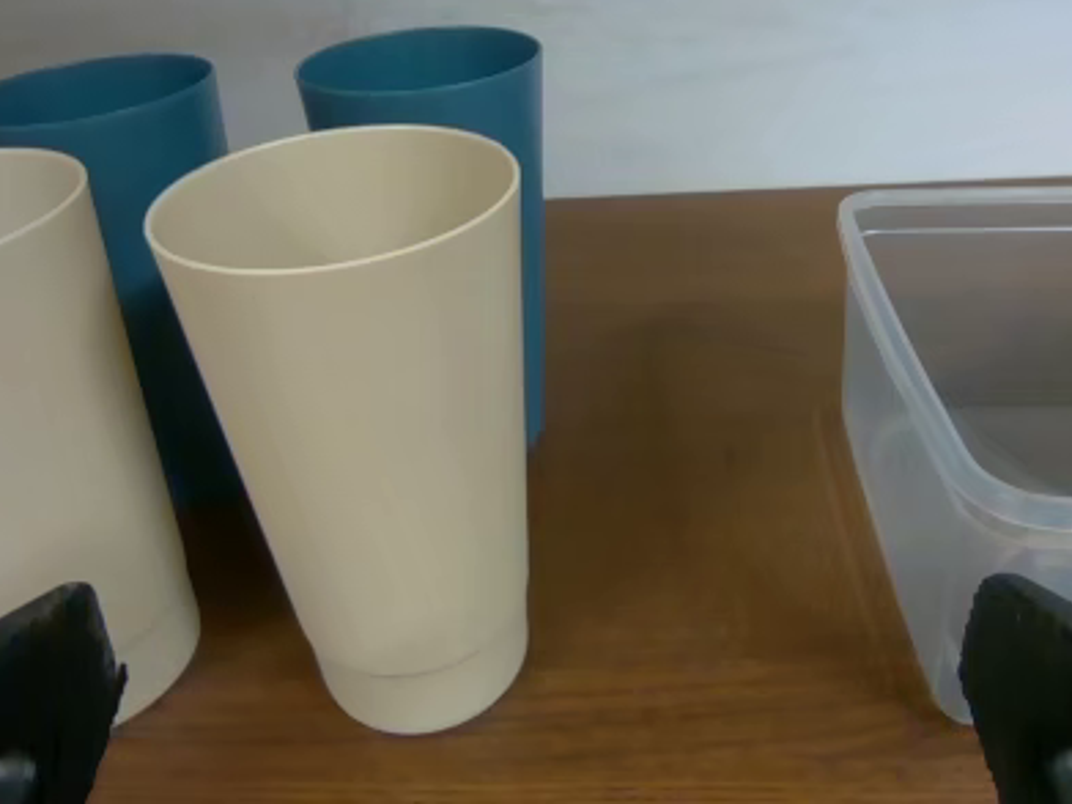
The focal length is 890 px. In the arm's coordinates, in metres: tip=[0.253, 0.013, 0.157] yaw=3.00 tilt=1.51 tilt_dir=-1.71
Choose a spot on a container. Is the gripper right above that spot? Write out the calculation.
Container: pixel (1029, 292)
Spot straight below the gripper: below the picture
Gap right in the picture ≈ 0.192 m
Gap up in the picture ≈ 0.254 m
Picture right, in the arm's axes = (cos(yaw), sin(yaw)) = (cos(3.00), sin(3.00)) = (-0.990, 0.141)
Picture up, in the arm's axes = (-sin(yaw), cos(yaw)) = (-0.141, -0.990)
Move = gap right · picture right + gap up · picture up = 0.192 · (-0.990, 0.141) + 0.254 · (-0.141, -0.990) = (-0.226, -0.224) m
Target = tip + move = (0.253, 0.013) + (-0.226, -0.224) = (0.027, -0.211) m
Distance to move = √((-0.226)² + (-0.224)²) = 0.318 m
Lined up (within 0.02 m)? 0.318 ≥ 0.02, so no
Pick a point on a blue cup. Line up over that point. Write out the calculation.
Blue cup: pixel (122, 113)
Spot straight below the gripper: below the picture
Gap right in the picture ≈ -0.136 m
Gap up in the picture ≈ 0.210 m
Picture right, in the arm's axes = (cos(yaw), sin(yaw)) = (cos(3.00), sin(3.00)) = (-0.990, 0.141)
Picture up, in the arm's axes = (-sin(yaw), cos(yaw)) = (-0.141, -0.990)
Move = gap right · picture right + gap up · picture up = -0.136 · (-0.990, 0.141) + 0.210 · (-0.141, -0.990) = (0.105, -0.227) m
Target = tip + move = (0.253, 0.013) + (0.105, -0.227) = (0.358, -0.214) m
Distance to move = √(0.105² + (-0.227)²) = 0.250 m
Lined up before the move (within 0.02 m)? 0.250 ≥ 0.02, so no
